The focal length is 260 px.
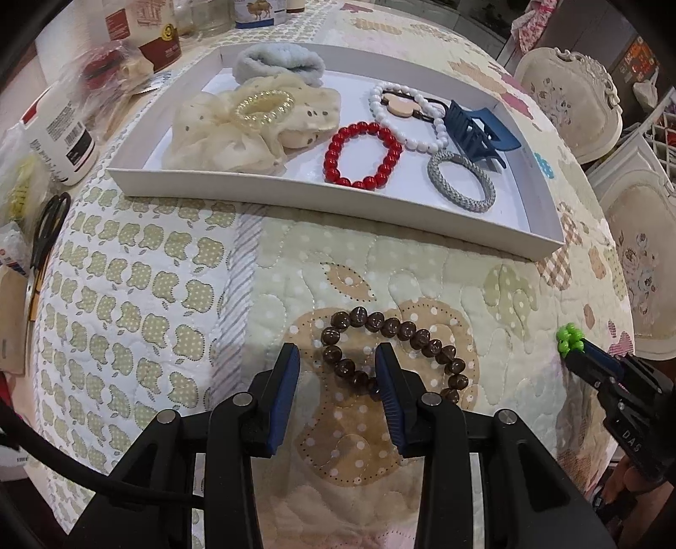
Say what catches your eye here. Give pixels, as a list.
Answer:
- brown bead bracelet (395, 355)

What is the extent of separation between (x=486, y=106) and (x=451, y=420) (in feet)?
1.094

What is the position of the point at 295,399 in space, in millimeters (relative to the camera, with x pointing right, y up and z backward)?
(-21, -57, -120)

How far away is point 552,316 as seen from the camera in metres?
0.158

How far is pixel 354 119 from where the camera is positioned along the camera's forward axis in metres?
0.186

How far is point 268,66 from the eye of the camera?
15.4 cm

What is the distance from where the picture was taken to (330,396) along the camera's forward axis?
0.122 metres

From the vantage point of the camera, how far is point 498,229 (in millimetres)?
137

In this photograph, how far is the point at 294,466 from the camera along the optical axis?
0.108 metres

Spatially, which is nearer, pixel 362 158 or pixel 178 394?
pixel 178 394

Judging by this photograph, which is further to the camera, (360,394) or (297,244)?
(297,244)

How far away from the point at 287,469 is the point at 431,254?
151mm

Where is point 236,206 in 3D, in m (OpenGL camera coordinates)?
(-0.063, 0.049, -0.149)

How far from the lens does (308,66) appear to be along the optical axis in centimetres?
17.5

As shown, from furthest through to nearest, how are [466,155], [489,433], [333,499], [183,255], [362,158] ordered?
[466,155] > [362,158] > [183,255] > [333,499] > [489,433]

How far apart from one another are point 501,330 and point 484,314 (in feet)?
0.060

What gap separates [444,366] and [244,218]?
14.6 cm

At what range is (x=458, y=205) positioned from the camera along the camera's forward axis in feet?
0.558
